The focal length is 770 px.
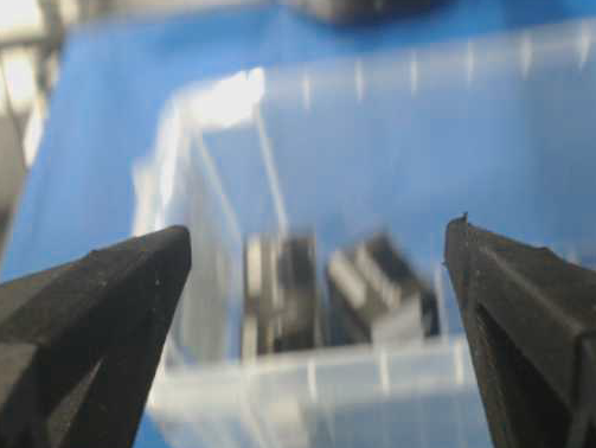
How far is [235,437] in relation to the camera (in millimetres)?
353

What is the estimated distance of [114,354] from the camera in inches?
4.81

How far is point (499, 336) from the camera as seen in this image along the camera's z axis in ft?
0.435

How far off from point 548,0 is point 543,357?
52.5cm

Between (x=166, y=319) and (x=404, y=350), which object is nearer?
(x=166, y=319)

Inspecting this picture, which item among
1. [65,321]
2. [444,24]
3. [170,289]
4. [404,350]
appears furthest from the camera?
[444,24]

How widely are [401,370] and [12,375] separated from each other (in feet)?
0.802

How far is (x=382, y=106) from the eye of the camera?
16.01 inches

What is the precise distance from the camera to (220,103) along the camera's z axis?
40.3cm

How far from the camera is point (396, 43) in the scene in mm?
577

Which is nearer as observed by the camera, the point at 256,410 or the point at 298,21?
the point at 256,410

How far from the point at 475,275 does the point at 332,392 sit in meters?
0.186

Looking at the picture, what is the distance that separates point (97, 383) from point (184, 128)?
0.289 m

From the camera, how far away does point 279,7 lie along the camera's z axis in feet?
2.072

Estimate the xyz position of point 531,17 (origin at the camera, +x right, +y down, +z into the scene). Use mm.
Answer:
(171, -152, 566)

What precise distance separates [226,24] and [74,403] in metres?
0.547

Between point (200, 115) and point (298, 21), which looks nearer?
point (200, 115)

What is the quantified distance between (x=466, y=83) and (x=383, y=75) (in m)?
0.043

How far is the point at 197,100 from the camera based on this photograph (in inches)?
15.74

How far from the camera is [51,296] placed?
0.343 feet

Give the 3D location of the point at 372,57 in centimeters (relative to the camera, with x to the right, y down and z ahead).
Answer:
(5.5, -12.3, 57.0)

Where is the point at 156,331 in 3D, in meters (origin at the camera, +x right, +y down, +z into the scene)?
(-0.025, 0.019, 0.136)

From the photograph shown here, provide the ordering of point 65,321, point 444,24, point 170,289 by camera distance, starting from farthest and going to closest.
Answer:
point 444,24
point 170,289
point 65,321
